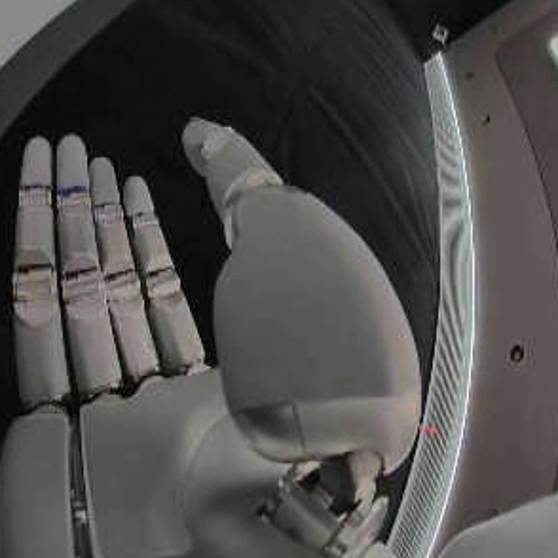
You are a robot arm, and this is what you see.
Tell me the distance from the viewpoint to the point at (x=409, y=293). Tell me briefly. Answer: 1.23 metres, roughly.
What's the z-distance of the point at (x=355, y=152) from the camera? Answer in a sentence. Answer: I'd estimate 1.03 metres.
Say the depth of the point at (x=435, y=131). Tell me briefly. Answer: Looks like 1.91 metres.
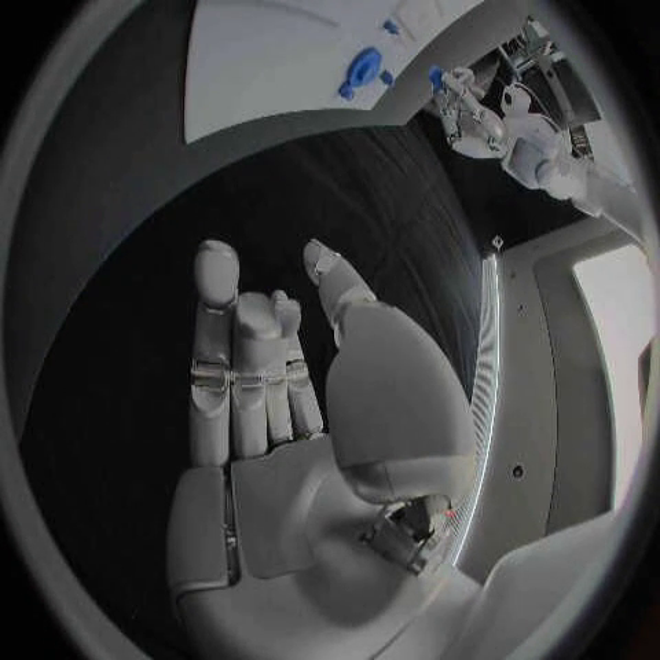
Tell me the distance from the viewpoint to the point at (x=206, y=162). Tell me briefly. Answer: 0.16 metres, roughly.
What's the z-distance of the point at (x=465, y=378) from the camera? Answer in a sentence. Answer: I'd estimate 1.25 metres.
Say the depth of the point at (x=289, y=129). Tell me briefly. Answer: Looks like 0.22 metres.
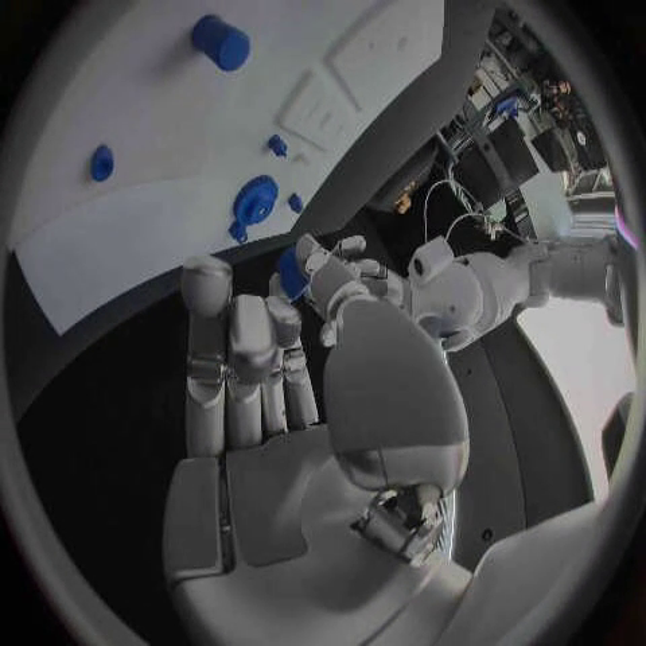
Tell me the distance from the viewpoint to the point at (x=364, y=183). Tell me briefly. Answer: 0.44 metres, roughly.
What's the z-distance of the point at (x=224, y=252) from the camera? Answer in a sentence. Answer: I'd estimate 0.25 metres.
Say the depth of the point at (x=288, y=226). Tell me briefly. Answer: Looks like 0.34 metres.
